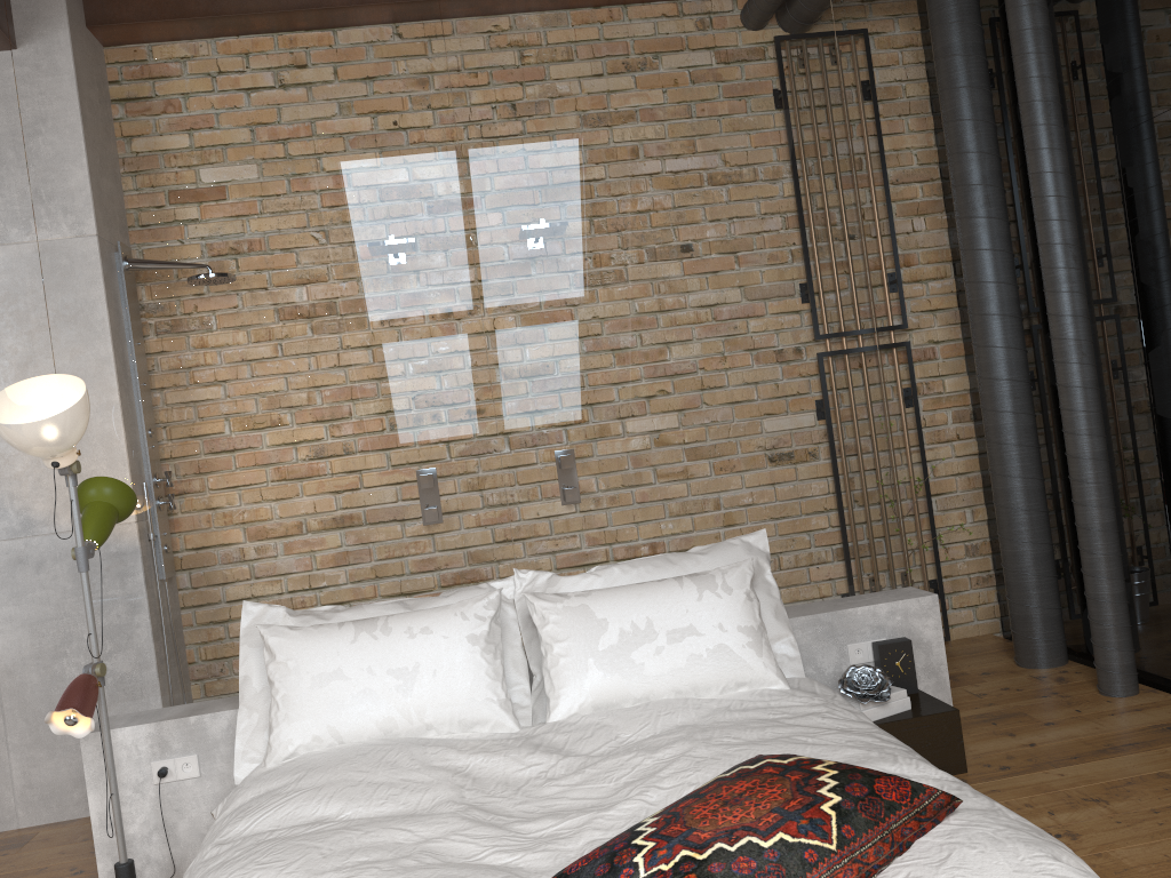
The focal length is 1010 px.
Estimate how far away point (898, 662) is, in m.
3.369
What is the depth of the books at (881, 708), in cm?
325.5
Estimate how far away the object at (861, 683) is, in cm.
319.1
